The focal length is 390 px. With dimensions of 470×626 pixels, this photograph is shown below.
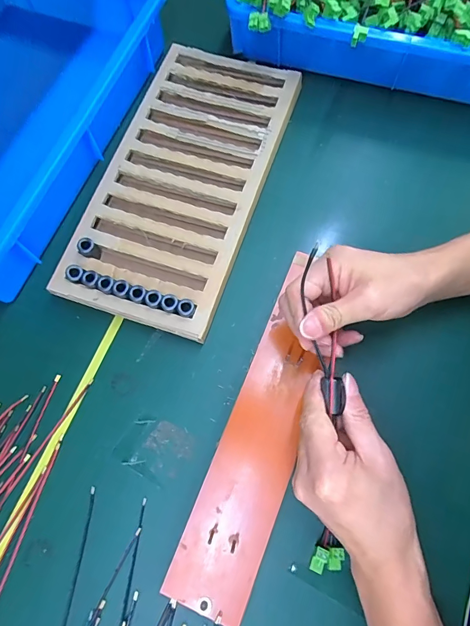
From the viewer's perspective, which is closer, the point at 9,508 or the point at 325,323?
the point at 325,323

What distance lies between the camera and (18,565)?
34.3cm

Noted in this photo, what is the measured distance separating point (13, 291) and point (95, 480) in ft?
0.706

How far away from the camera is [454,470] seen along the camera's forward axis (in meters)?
0.370

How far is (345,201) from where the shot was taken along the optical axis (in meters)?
0.449

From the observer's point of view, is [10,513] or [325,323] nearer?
[325,323]

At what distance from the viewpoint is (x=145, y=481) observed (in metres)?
0.364

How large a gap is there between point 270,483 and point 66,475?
193 millimetres

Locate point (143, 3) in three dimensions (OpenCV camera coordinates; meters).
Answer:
(-0.110, -0.374, 0.466)

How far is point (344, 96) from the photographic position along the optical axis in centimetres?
48.5

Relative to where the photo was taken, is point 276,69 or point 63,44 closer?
point 276,69

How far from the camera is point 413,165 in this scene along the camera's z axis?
45.7 cm

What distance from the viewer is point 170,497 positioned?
1.174 feet

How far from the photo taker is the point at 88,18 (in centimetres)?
51.1

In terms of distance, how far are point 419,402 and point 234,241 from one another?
0.259 m

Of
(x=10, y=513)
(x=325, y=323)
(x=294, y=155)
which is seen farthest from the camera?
(x=294, y=155)

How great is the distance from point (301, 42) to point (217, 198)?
0.209 metres

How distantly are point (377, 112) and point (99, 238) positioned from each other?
368 millimetres

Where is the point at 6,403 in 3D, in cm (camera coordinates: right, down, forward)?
(-23.1, 9.2, 39.0)

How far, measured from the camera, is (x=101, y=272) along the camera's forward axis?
40.9cm

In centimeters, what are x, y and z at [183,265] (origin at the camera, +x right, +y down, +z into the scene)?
(-5.4, -5.0, 40.6)

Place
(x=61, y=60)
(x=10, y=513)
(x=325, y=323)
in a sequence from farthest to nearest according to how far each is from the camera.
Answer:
1. (x=61, y=60)
2. (x=10, y=513)
3. (x=325, y=323)

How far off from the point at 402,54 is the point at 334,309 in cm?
31.5
